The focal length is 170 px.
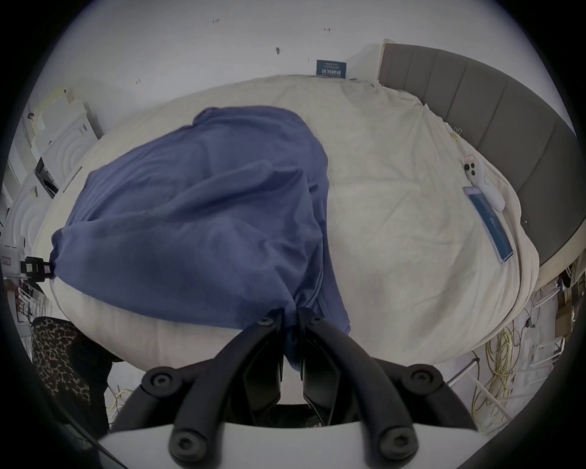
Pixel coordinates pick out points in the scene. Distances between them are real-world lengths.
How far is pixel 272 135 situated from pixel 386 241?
22.8 centimetres

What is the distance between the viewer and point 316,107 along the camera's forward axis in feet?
1.07

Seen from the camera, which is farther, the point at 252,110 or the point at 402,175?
the point at 252,110

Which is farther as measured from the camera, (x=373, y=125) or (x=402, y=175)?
(x=373, y=125)

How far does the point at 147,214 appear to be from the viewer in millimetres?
172

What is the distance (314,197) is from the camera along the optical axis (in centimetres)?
19.1

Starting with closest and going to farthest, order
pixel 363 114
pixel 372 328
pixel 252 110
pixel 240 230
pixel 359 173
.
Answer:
pixel 372 328 → pixel 240 230 → pixel 359 173 → pixel 252 110 → pixel 363 114

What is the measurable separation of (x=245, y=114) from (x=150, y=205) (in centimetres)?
23.5

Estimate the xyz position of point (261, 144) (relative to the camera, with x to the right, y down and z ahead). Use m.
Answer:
(-0.049, -0.137, 0.239)

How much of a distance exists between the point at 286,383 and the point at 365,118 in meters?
0.45

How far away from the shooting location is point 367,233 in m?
0.17

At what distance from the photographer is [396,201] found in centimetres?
18.9

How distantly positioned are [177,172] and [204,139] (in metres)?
0.09

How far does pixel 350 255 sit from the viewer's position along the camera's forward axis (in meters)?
0.16

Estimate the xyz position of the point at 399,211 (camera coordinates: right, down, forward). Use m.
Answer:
(0.126, -0.028, 0.181)

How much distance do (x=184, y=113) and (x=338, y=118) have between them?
469 mm

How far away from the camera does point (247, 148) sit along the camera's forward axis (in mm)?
236

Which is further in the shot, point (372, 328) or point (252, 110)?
point (252, 110)

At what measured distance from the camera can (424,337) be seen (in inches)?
4.59

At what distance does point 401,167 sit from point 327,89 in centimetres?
43.1

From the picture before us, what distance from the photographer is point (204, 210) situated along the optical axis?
0.604 feet

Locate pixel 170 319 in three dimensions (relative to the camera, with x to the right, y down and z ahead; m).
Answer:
(-0.132, 0.091, 0.141)

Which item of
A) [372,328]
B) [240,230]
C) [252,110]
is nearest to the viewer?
[372,328]
